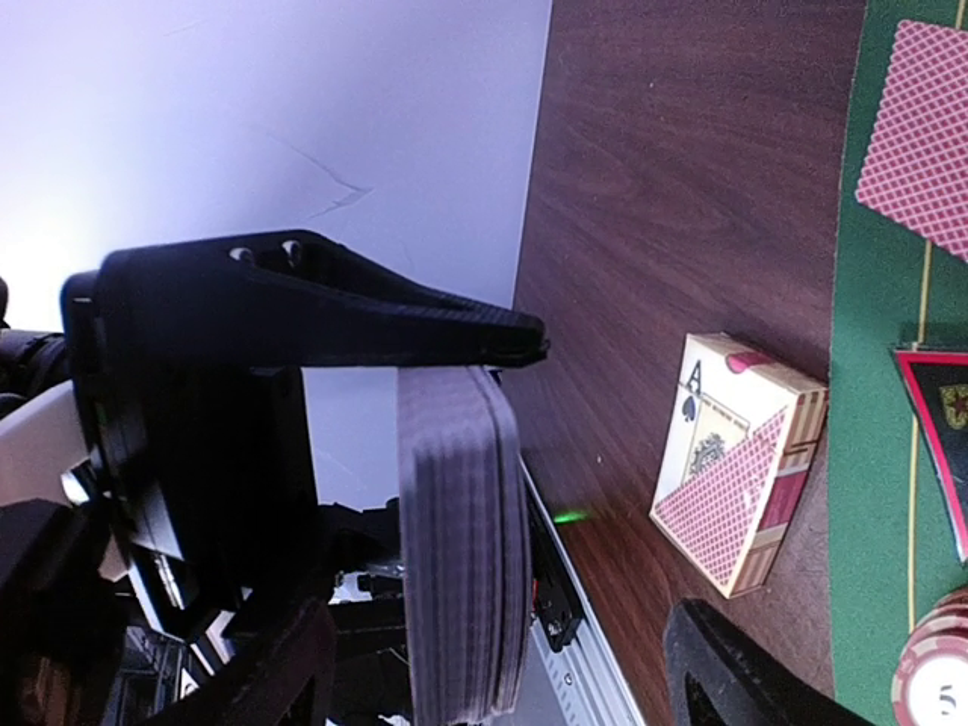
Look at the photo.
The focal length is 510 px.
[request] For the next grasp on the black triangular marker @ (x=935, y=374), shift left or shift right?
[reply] right
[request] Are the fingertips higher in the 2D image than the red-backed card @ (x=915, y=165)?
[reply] no
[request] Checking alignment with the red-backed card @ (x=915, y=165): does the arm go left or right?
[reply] right
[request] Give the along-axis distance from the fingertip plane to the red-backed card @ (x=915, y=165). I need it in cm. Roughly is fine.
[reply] 6 cm
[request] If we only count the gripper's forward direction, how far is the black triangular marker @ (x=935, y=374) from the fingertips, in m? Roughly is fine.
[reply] 0.03 m
